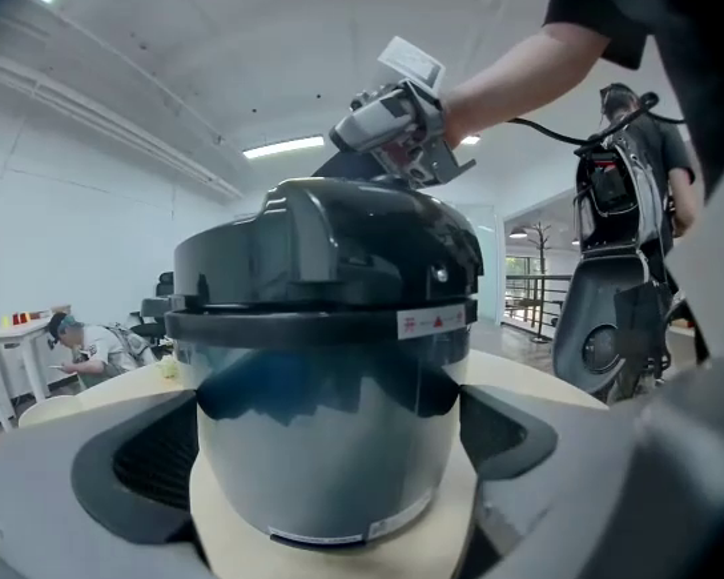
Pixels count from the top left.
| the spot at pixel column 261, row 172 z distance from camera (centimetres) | 369 |
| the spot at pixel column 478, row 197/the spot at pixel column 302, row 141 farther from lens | spot at pixel column 478, row 197 |
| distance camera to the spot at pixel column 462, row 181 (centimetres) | 369 |
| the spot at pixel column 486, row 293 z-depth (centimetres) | 400 |
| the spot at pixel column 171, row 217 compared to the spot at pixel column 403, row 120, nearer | spot at pixel column 403, row 120 |
